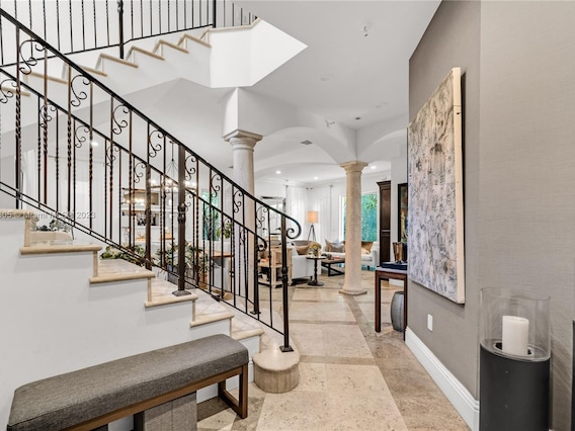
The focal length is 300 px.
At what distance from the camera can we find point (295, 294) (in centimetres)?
521

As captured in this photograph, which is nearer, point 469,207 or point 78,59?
point 469,207

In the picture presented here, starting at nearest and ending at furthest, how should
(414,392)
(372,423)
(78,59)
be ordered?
(372,423) < (414,392) < (78,59)

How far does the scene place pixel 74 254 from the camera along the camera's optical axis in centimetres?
162

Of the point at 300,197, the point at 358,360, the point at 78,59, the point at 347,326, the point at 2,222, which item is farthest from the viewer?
the point at 300,197

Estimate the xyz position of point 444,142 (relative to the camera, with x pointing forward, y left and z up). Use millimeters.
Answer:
(2033, -1085, 506)

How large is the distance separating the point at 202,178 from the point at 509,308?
26.0ft

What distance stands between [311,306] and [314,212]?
6.52 metres

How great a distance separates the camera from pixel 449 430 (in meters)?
1.73

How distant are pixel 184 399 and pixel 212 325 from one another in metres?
0.52

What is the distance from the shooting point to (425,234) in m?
2.38

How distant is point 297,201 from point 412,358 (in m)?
8.96

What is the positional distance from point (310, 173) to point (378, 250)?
10.3 feet

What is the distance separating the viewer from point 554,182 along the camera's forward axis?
56.5 inches

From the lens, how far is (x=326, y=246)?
9733 mm

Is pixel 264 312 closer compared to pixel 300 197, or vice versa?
pixel 264 312

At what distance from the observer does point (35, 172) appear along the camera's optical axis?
5.26 metres

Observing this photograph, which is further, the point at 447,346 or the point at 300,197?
the point at 300,197

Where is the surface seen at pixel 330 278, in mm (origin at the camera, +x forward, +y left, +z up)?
(6884, -1004, -1468)

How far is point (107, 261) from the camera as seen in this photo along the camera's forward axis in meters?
2.66

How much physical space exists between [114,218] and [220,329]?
6.30 m

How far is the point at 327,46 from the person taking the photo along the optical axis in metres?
2.67

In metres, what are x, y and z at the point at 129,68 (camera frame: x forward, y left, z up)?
(3.35, 1.78, 1.66)
